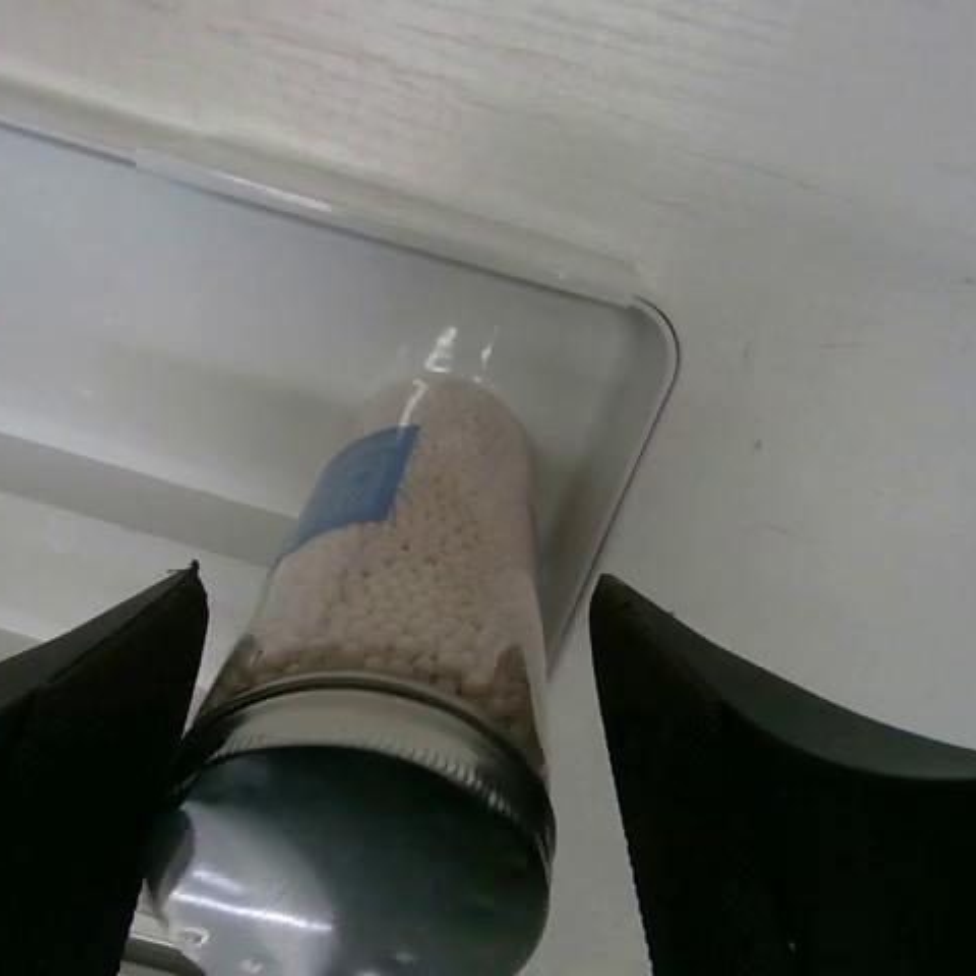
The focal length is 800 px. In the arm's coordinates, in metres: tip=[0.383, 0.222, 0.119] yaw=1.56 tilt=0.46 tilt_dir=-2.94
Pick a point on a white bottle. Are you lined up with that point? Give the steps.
White bottle: at (409, 550)
Where the gripper would land: (395, 588)
Offset right in the picture ≈ 0.003 m
Offset up in the picture ≈ 0.009 m
Picture right, in the arm's axes = (cos(yaw), sin(yaw)) = (cos(1.56), sin(1.56)) = (0.011, 1.000)
Picture up, in the arm's axes = (-sin(yaw), cos(yaw)) = (-1.000, 0.011)
Move = offset right × picture right + offset up × picture up = 0.003 × (0.011, 1.000) + 0.009 × (-1.000, 0.011) = (-0.009, 0.003) m
New position = tip + move = (0.383, 0.222) + (-0.009, 0.003) = (0.374, 0.225) m
Length of the move = √((-0.009)² + 0.003²) = 0.009 m
Lined up (within 0.02 m)? 0.009 < 0.02, so yes
